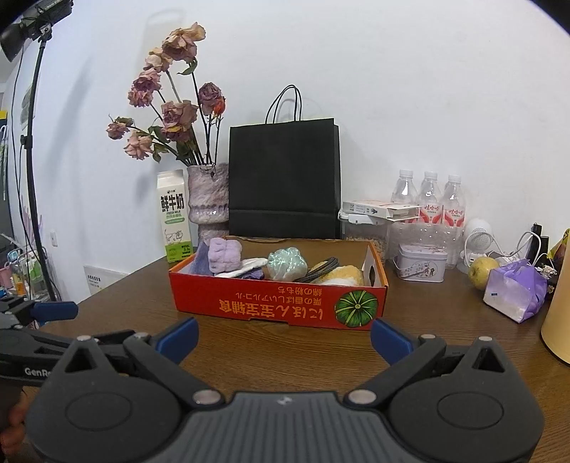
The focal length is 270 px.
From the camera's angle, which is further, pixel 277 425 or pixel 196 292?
pixel 196 292

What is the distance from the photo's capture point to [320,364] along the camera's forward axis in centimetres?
29.2

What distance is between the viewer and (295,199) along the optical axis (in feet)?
1.824

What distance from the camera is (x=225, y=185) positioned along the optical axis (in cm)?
60.7

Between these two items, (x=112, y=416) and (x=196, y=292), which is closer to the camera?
(x=112, y=416)

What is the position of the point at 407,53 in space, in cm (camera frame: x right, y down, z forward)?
(29.9, -50.0, 45.5)

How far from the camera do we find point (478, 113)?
0.447 meters

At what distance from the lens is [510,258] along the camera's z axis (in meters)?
0.462

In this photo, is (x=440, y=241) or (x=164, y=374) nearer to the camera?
(x=164, y=374)

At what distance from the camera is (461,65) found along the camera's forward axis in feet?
1.363

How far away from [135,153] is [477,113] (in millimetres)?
829

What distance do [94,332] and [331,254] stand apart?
47.9 cm

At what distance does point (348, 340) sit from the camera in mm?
334

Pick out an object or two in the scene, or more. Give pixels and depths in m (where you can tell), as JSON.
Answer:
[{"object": "red cardboard box", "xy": [278, 308], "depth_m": 0.364}, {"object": "tin", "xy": [420, 261], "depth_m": 0.487}, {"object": "pale green crinkled ball", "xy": [286, 263], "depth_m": 0.422}, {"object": "pear", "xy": [481, 272], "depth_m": 0.412}, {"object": "lilac towel", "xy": [225, 254], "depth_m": 0.435}, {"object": "purple tissue pack", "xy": [514, 290]}]

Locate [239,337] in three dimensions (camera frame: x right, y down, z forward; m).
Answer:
(-0.063, 0.109, 0.347)

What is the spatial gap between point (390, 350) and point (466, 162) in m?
0.623

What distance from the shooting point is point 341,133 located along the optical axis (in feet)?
1.908

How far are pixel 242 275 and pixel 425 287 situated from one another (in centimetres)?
35.3
